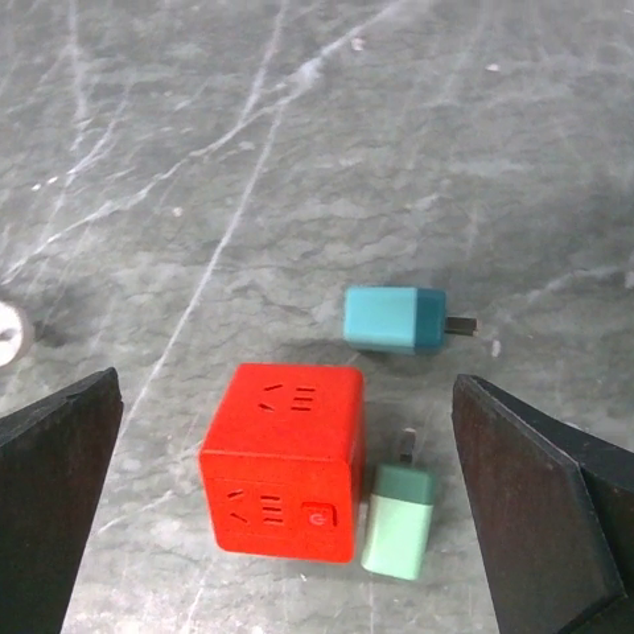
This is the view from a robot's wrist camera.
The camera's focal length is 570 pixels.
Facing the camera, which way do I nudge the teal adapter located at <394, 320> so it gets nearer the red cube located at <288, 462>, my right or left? Right.
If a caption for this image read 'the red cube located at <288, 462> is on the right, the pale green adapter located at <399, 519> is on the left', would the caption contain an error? Yes.
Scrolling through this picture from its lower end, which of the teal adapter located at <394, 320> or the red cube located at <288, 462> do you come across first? The red cube.
